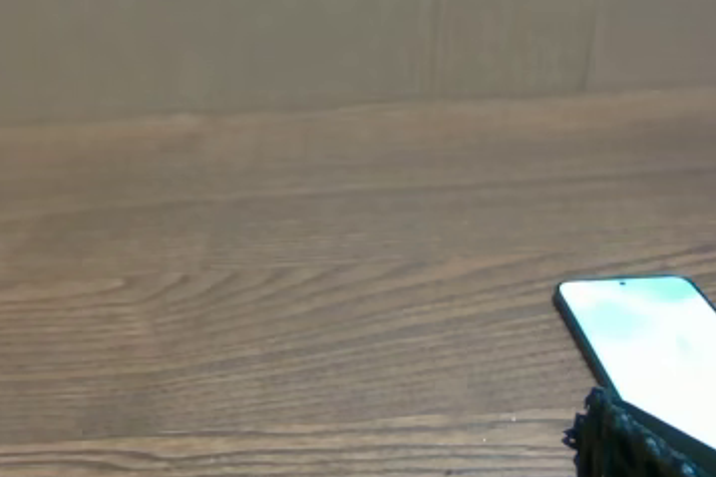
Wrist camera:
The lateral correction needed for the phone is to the right.
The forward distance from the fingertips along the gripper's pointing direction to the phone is 17.8 cm.
